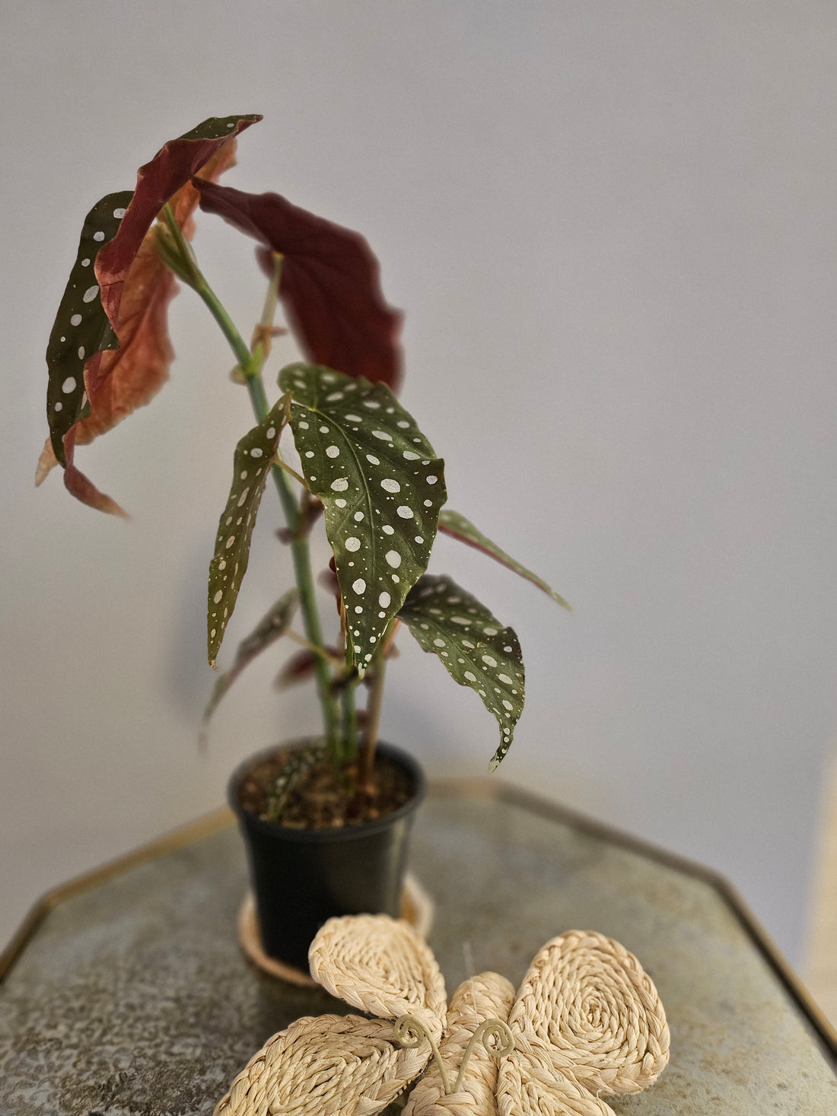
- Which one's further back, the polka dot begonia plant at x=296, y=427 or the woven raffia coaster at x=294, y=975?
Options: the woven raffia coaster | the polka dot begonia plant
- the woven raffia coaster
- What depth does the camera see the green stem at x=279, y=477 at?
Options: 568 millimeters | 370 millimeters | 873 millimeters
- 568 millimeters
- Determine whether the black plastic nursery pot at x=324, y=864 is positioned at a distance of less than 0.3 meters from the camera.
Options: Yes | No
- No
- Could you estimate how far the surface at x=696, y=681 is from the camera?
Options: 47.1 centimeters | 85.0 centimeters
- 85.0 centimeters
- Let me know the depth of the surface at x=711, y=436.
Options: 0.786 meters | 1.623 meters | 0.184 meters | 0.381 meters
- 0.786 meters
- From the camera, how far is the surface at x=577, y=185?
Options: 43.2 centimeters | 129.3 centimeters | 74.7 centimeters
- 74.7 centimeters
